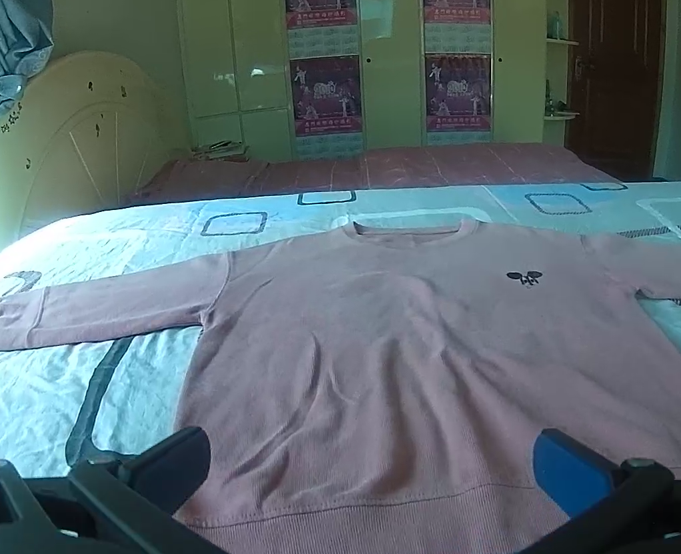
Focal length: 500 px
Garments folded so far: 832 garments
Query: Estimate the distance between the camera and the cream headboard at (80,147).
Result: 56.0in
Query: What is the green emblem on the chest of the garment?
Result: The emblem is black, not green.
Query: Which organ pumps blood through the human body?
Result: The heart.
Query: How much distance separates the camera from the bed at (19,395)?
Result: 16.9in
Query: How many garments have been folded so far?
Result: A total of 832 garments have been folded so far.
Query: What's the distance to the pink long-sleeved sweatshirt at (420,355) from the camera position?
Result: 18.0in
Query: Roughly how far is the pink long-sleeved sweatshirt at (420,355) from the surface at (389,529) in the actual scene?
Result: 7.7in
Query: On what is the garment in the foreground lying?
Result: The garment is lying on the bed.
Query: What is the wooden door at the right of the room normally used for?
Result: It is normally used for entering and leaving a room and for closing it off.
